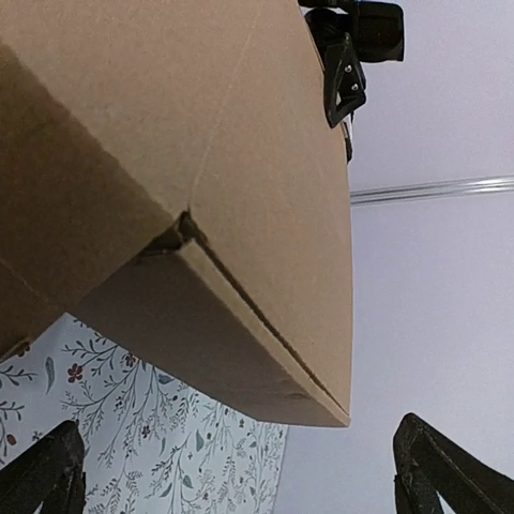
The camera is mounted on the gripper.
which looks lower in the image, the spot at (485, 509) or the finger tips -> The spot at (485, 509).
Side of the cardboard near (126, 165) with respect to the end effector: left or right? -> Left.
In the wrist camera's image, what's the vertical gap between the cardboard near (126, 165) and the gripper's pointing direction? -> 7.7 cm up.
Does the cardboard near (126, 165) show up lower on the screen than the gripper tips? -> No.
